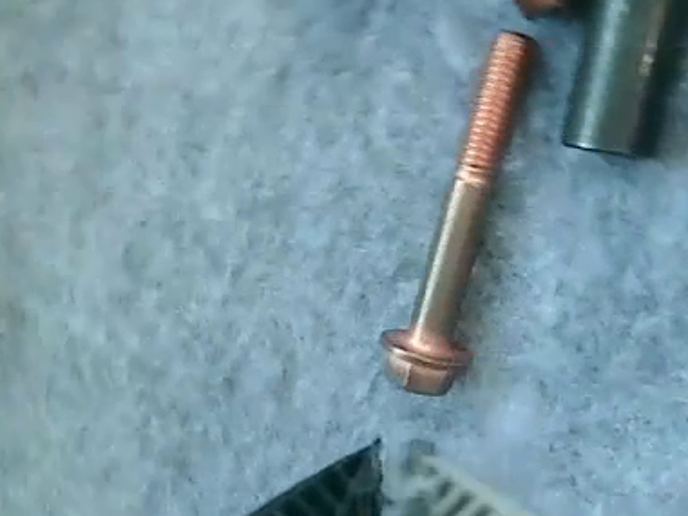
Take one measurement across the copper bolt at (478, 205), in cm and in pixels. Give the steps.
Actual size: about 7.3 cm
Endpoints: (409, 391), (535, 54)
Apparent size = sqrt((535 - 409)^2 + (391 - 54)^2) = 360 px
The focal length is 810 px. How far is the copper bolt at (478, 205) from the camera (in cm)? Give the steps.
Depth = focal length * actual size / apparent size = 810 * 7.3 / 360 = 16.4 cm
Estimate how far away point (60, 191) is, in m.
0.223
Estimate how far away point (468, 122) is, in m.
0.169
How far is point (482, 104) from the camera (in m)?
0.163
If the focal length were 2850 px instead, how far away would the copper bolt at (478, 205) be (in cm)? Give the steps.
Depth = focal length * actual size / apparent size = 2850 * 7.3 / 360 = 57.8 cm
